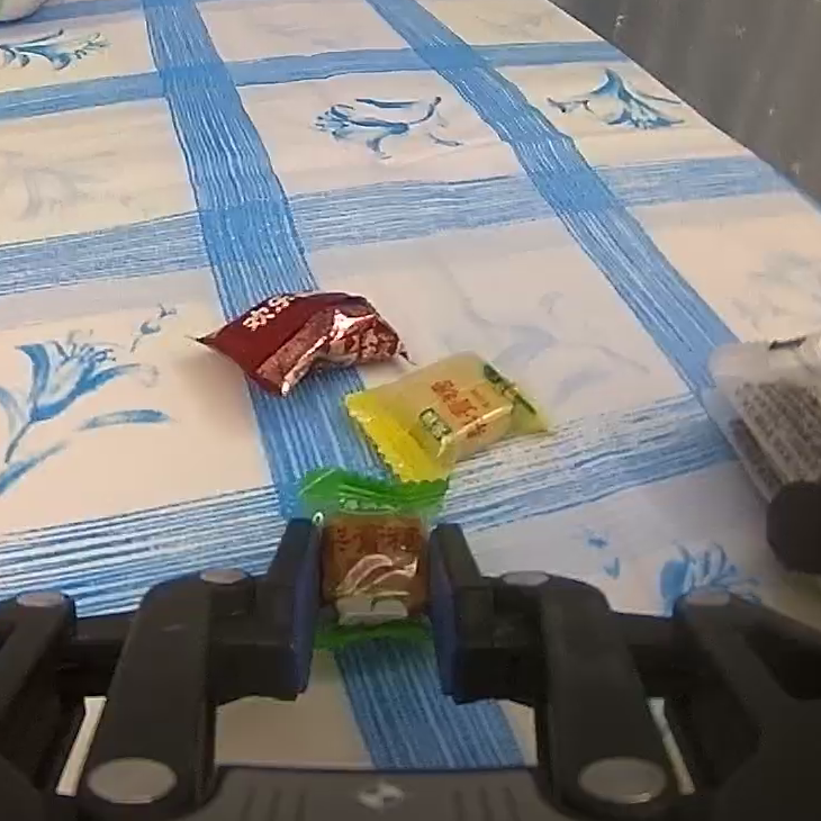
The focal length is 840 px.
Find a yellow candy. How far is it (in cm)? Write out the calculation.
Pixel: (450, 405)
Edges: (372, 447), (514, 382)
Apparent span = sqrt((514 - 372)**2 + (447 - 382)**2) = 156 px
Physical span ~ 3.9 cm
Distance from the camera = focal length * physical span / apparent span = 840 * 3.9 / 156 = 21.0 cm
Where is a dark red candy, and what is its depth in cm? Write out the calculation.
Pixel: (304, 337)
Edges: (230, 360), (381, 315)
Apparent span = sqrt((381 - 230)**2 + (360 - 315)**2) = 158 px
Physical span ~ 4.0 cm
Distance from the camera = focal length * physical span / apparent span = 840 * 4.0 / 158 = 21.3 cm
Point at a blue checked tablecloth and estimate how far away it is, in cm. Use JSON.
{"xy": [43, 189], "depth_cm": 26.7}
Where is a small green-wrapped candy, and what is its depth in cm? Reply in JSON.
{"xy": [375, 551], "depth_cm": 13.8}
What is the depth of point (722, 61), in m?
0.949
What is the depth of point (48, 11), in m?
0.391
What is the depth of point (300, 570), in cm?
11.8
